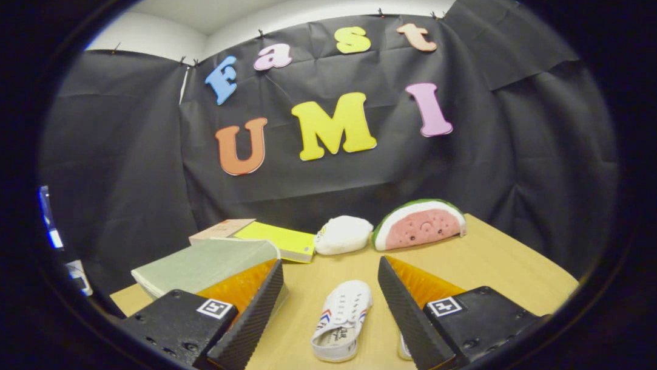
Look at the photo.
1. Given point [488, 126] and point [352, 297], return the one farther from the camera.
Point [488, 126].
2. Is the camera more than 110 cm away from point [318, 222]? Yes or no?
no
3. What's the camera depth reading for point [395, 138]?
Close to 78.7 cm.
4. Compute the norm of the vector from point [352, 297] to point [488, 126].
The distance is about 104.6 cm.
